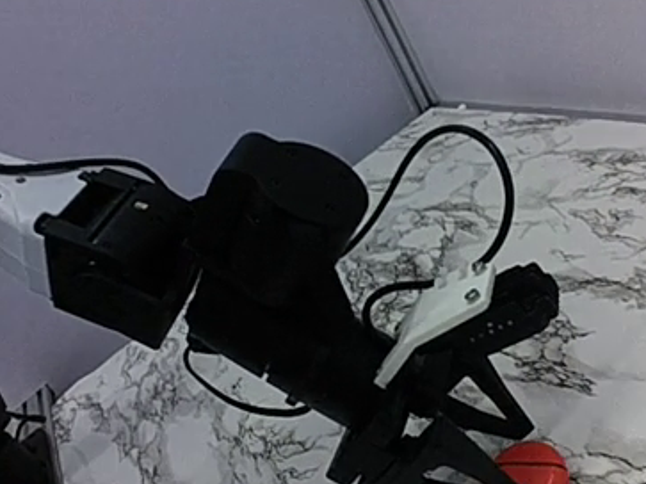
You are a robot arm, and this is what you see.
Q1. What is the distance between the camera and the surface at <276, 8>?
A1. Around 851 mm.

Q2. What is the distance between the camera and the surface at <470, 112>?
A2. Around 832 mm.

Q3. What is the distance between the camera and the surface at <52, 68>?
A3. Around 724 mm.

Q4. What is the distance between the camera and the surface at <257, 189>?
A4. Around 266 mm.

